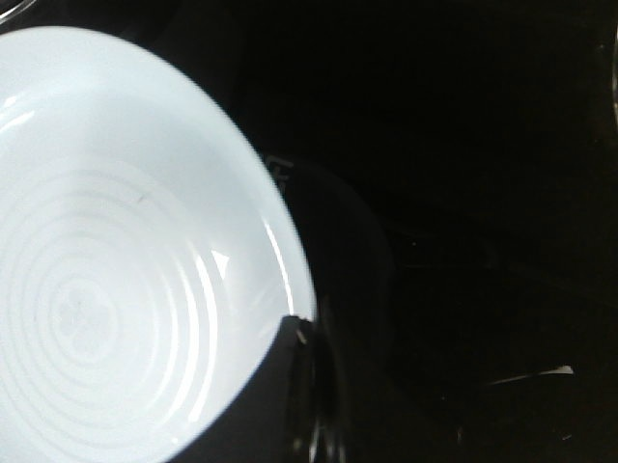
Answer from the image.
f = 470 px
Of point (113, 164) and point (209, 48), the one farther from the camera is point (209, 48).
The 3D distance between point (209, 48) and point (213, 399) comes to 15.7 centimetres.
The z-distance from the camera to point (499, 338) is 18.3 centimetres.
